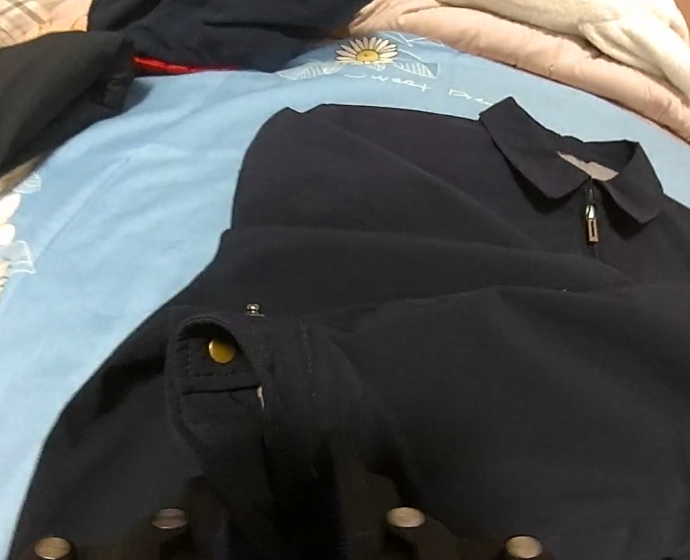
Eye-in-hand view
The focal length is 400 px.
how far is the blue floral bedsheet near (88, 237) from the dark navy zip jacket near (422, 263) in real life
Use cm.
Answer: 23.2 cm
how far is the spot at pixel (243, 106) from the spot at pixel (569, 175) in real life
Use cm.
Answer: 29.6 cm
how far is the spot at pixel (141, 483) from the spot at pixel (19, 326) in real life
Use cm.
Answer: 15.7 cm
how far is the spot at pixel (166, 138) from the spot at pixel (24, 491) in real life
Use cm.
Answer: 31.0 cm
